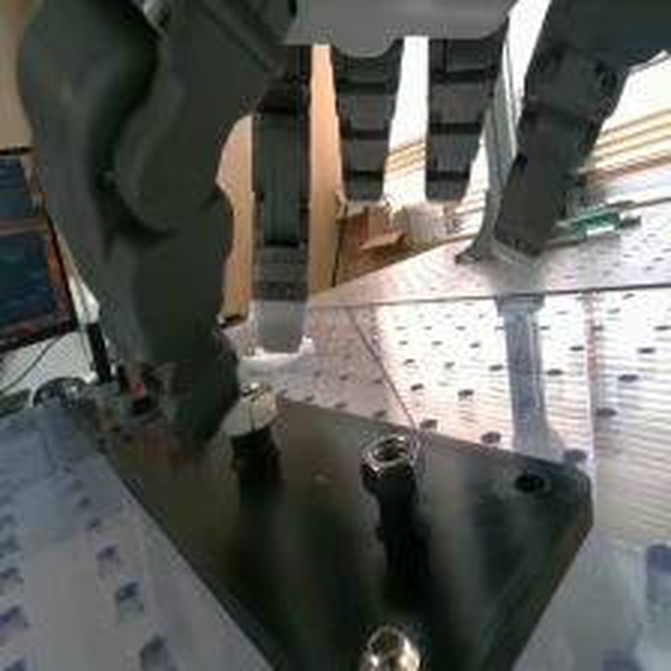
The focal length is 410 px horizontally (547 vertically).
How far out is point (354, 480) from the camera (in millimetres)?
114

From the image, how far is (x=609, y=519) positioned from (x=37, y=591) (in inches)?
5.92

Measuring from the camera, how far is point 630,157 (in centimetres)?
201.4

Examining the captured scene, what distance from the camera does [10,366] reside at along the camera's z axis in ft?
3.271

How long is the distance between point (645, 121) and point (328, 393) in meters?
2.425

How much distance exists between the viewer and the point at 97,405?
27.2 centimetres

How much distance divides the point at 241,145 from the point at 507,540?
2998 mm

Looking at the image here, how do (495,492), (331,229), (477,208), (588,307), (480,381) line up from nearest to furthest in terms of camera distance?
(495,492), (480,381), (588,307), (477,208), (331,229)

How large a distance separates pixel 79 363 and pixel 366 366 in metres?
1.100

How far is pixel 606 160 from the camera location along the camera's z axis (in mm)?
2077

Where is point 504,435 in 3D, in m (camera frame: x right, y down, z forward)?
(0.051, 0.024, 0.127)

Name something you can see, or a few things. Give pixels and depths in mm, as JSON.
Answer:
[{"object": "bar", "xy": [336, 525], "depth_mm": 99}]

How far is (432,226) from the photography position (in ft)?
9.556

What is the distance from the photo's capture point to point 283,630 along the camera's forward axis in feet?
0.249

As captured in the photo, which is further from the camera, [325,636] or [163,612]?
[163,612]

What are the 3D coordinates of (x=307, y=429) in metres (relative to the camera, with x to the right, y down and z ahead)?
(-0.012, 0.027, 0.151)

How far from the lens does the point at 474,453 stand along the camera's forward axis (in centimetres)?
11.0

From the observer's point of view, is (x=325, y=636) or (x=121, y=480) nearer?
(x=325, y=636)
